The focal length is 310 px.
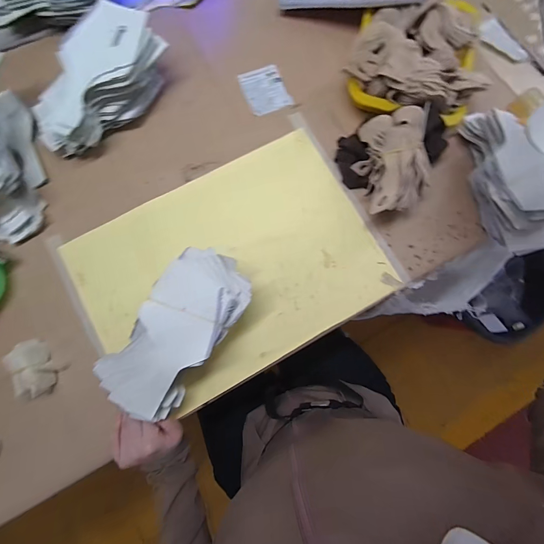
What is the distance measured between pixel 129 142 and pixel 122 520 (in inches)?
51.53

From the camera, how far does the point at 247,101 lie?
1.781 feet

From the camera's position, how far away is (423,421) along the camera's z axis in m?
1.20

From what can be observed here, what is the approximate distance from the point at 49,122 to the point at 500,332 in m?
1.14

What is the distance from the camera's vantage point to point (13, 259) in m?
0.46

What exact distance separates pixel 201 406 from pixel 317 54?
23.90 inches

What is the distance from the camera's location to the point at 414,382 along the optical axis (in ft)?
4.04

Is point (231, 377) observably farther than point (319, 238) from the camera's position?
No

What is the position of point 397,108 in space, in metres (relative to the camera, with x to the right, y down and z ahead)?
(0.192, -0.248, 0.478)

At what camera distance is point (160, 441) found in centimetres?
41.8

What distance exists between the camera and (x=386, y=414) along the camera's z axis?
1.660 ft

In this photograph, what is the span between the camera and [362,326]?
1277 mm

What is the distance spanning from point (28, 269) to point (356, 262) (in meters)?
0.50

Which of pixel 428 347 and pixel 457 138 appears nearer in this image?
pixel 457 138

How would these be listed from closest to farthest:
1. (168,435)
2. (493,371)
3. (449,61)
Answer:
1. (168,435)
2. (449,61)
3. (493,371)

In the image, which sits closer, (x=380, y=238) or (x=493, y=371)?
(x=380, y=238)

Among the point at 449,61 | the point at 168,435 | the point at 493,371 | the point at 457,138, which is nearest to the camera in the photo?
the point at 168,435

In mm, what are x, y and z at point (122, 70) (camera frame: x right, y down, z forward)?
(-213, -288, 448)

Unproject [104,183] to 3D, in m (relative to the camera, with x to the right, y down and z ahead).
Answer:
(-0.270, -0.142, 0.506)

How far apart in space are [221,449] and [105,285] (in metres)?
0.38

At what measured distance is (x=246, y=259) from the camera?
0.49 metres

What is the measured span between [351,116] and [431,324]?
95.8 cm

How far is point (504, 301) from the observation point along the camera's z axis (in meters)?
0.98
